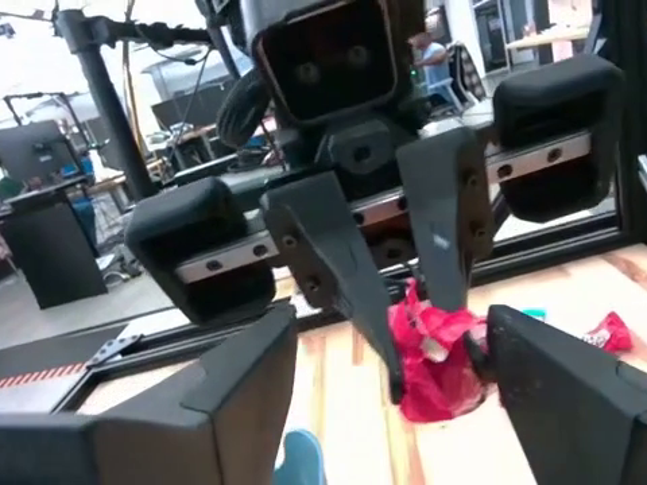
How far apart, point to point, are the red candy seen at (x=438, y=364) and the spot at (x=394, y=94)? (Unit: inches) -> ~4.1 inches
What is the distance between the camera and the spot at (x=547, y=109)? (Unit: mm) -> ~160 millimeters
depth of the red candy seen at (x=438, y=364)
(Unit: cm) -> ~10.5 centimeters
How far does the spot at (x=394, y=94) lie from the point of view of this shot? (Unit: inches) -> ~6.5 inches
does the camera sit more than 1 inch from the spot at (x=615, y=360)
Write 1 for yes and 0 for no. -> 1
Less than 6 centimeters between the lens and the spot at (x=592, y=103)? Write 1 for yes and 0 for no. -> 0
